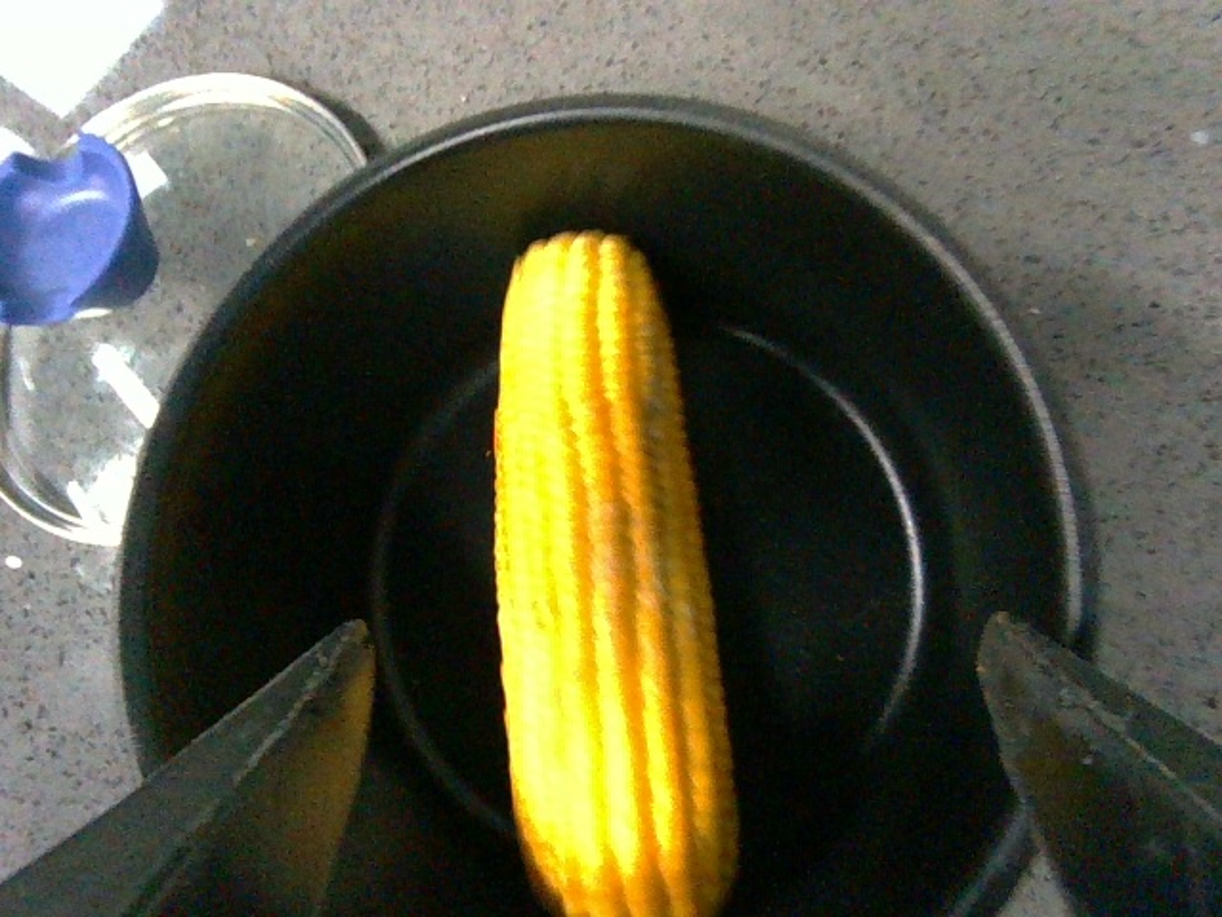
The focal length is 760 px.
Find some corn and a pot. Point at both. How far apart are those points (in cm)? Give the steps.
Corn: at (625, 812), depth ≈ 14.4 cm
Pot: at (884, 478), depth ≈ 19.0 cm
Gap across the image ≈ 9.1 cm
Depth gap = 19.0 - 14.4 = 4.6 cm
Straight-line distance = sqrt(gap across the image^2 + depth gap^2) = sqrt(9.1^2 + 4.6^2) = 10.2 cm
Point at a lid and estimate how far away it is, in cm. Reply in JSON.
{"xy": [231, 153], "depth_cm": 26.4}
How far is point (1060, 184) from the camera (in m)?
0.20
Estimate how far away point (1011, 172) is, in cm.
20.4
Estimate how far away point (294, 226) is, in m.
0.15
